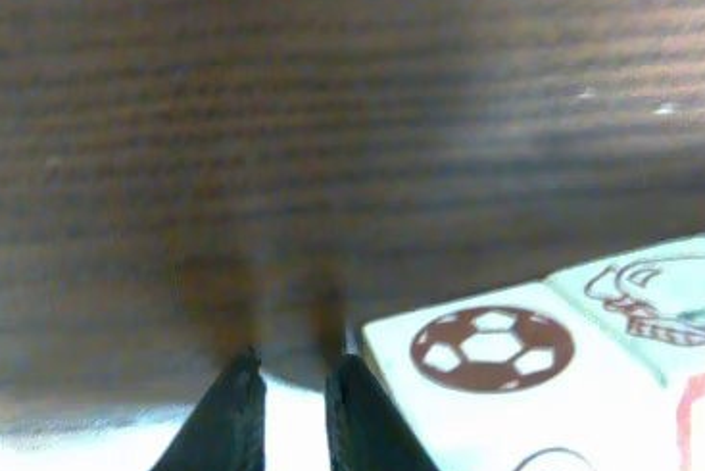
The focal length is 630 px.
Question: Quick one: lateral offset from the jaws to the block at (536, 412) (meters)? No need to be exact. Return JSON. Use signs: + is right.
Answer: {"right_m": 0.03}

